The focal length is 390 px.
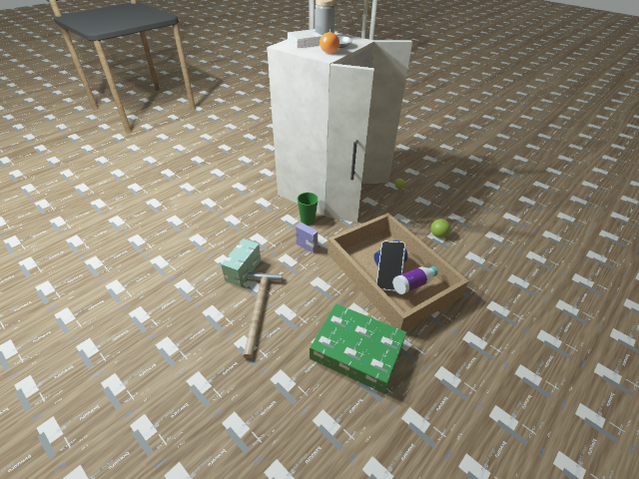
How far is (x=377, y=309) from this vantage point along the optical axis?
3.850 feet

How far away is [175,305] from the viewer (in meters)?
1.173

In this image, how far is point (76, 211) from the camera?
58.81 inches

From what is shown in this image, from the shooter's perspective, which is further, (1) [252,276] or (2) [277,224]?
(2) [277,224]

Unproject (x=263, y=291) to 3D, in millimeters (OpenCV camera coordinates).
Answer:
(-174, 161, 1187)

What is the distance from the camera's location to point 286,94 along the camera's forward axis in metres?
1.266

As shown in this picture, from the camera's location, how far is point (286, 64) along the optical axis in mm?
1198

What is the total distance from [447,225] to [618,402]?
683mm

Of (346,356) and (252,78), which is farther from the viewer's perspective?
(252,78)

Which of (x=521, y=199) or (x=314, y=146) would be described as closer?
(x=314, y=146)

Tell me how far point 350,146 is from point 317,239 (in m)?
0.333

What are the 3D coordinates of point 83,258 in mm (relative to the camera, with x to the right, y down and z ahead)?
(-802, 66, 1309)

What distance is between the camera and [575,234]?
1.442 metres

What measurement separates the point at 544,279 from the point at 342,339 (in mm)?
735

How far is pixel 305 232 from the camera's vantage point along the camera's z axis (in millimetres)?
1304

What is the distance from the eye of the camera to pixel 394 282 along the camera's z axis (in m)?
1.163

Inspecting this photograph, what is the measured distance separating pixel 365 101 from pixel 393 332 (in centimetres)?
67.4
